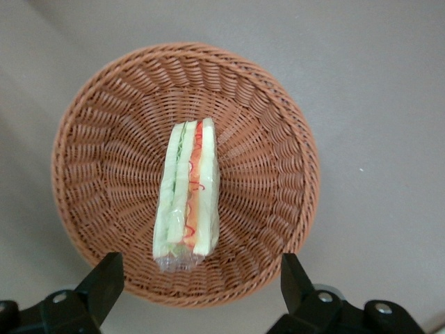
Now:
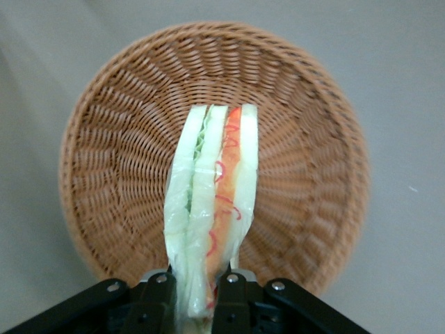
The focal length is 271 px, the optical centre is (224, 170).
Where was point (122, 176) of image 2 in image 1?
[110, 183]
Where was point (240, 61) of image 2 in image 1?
[203, 74]
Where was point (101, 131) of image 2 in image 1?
[85, 146]
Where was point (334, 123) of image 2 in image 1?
[287, 124]
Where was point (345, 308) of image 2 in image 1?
[313, 272]
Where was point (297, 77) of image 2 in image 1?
[253, 87]
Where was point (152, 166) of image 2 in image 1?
[136, 172]
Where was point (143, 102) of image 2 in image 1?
[120, 116]
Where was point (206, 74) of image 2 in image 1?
[174, 86]
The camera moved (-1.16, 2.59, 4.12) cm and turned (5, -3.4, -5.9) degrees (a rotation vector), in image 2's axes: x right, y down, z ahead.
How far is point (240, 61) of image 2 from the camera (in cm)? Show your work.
Match in image 1: (203, 74)
Lens distortion: small
Corrected for the turn = (203, 74) rotated by (-5, 3.4, 5.9) degrees = (228, 99)
Disparity in y = 99 − 61 = 38 px
Pixels from centre = 99 − 170 = -71 px
Depth = (focal length × move down − pixels from centre × move ahead) ÷ disparity = (271 × 2.59 − (-71) × 4.12) ÷ 38 = (701.89 − (-292.52)) ÷ 38 = 994.41 ÷ 38 = 26.2 cm
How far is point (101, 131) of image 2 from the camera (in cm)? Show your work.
Match in image 1: (85, 146)
Lens distortion: small
Corrected for the turn = (85, 146) rotated by (-5, 3.4, 5.9) degrees = (107, 157)
Disparity in y = 157 − 131 = 26 px
Pixels from centre = 157 − 170 = -13 px
Depth = (focal length × move down − pixels from centre × move ahead) ÷ disparity = (271 × 2.59 − (-13) × 4.12) ÷ 26 = (701.89 − (-53.56)) ÷ 26 = 755.45 ÷ 26 = 29.1 cm
